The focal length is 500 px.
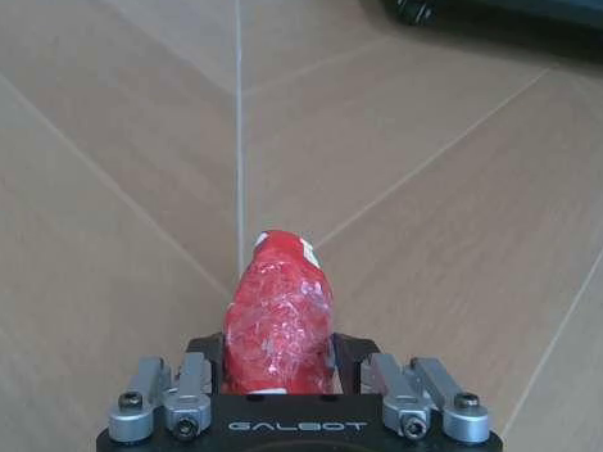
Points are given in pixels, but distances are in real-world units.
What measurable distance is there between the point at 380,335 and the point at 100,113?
9.22 inches

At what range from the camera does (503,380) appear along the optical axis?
0.922 feet

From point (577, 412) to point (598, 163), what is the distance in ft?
0.913

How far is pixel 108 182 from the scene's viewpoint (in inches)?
11.62

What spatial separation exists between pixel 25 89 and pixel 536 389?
37.0 cm

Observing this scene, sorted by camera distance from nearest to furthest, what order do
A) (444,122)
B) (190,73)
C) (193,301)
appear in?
1. (193,301)
2. (190,73)
3. (444,122)

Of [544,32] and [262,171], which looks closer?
[262,171]

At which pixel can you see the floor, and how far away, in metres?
(45,180), 0.282 metres

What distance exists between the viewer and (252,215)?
0.311 metres

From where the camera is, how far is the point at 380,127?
1.370 feet

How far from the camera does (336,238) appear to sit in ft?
1.043

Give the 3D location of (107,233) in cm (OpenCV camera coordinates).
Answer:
(-10.8, 0.4, 27.0)

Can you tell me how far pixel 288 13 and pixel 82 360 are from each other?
420mm

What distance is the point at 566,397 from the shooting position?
28.7 cm

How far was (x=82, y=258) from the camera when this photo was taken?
0.836 feet

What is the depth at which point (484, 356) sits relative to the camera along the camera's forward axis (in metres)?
0.289

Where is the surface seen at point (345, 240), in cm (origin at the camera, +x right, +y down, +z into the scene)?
(2.7, 0.9, 31.9)

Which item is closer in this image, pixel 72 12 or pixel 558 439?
pixel 558 439
